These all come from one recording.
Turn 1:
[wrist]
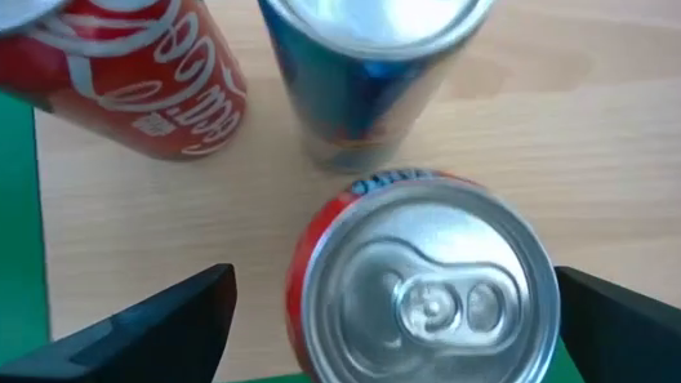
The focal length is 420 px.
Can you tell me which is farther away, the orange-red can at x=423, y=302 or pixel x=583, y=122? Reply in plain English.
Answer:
Depth comparison of the orange-red can at x=423, y=302 and pixel x=583, y=122: the farther is pixel x=583, y=122.
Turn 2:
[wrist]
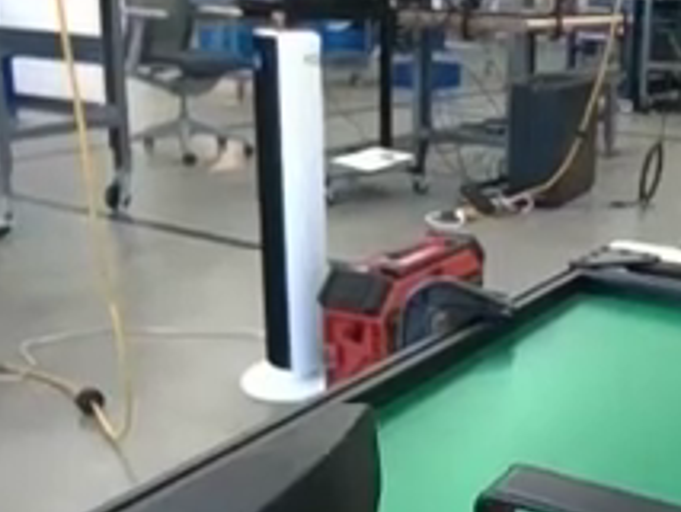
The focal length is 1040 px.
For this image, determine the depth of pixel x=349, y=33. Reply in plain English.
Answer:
The distance from the camera to pixel x=349, y=33 comes out to 183.3 in.
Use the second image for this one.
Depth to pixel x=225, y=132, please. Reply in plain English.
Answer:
The z-distance from the camera to pixel x=225, y=132 is 190.8 in.
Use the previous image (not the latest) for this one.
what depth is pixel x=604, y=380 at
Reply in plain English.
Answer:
From where the picture was taken, pixel x=604, y=380 is about 3.3 in away.
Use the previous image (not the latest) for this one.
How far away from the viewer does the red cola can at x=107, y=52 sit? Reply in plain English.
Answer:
Looking through the camera, the red cola can at x=107, y=52 is about 4.0 in away.
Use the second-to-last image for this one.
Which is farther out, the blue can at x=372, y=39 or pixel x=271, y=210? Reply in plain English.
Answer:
Of the two, the blue can at x=372, y=39 and pixel x=271, y=210, the farther is pixel x=271, y=210.
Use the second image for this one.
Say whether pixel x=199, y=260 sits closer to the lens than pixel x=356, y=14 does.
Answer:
yes
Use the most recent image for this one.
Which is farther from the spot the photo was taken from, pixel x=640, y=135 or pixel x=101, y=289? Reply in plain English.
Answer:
Of pixel x=640, y=135 and pixel x=101, y=289, the camera is farther from pixel x=640, y=135.
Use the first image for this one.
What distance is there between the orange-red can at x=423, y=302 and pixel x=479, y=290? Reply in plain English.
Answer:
The distance from the orange-red can at x=423, y=302 to pixel x=479, y=290 is 0.5 in.
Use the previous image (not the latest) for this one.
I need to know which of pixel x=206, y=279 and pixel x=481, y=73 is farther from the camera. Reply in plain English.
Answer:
From the camera's viewpoint, the farther of pixel x=206, y=279 and pixel x=481, y=73 is pixel x=481, y=73.
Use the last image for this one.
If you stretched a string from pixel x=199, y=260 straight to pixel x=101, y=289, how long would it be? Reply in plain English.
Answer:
Measured point to point, pixel x=199, y=260 and pixel x=101, y=289 are 13.2 in apart.
